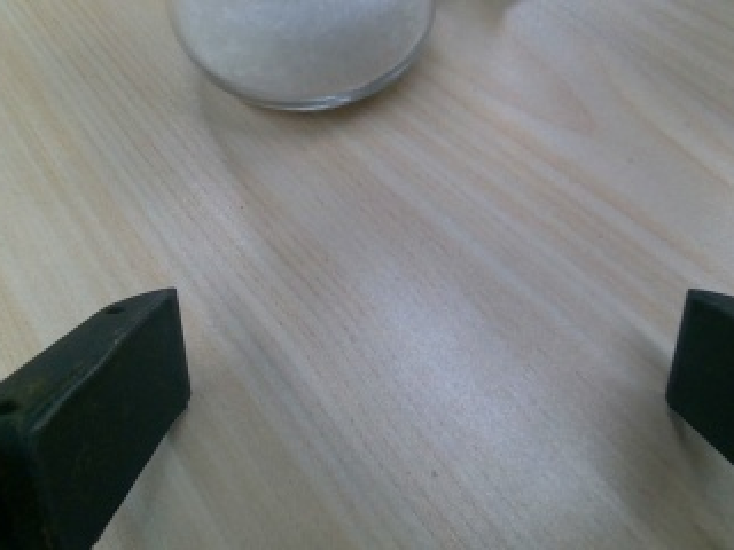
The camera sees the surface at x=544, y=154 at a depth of 14 cm.
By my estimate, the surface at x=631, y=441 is 11 cm from the camera.
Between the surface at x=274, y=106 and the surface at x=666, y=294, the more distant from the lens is the surface at x=274, y=106.
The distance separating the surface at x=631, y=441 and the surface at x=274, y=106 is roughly 13 cm.
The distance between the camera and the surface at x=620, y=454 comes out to 10 cm.
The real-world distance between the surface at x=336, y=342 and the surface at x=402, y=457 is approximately 3 cm.
